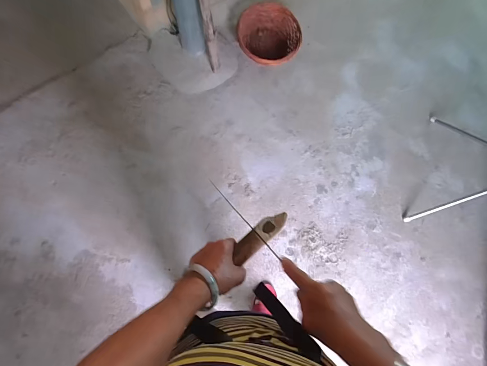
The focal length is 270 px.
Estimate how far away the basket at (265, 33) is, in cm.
135.2
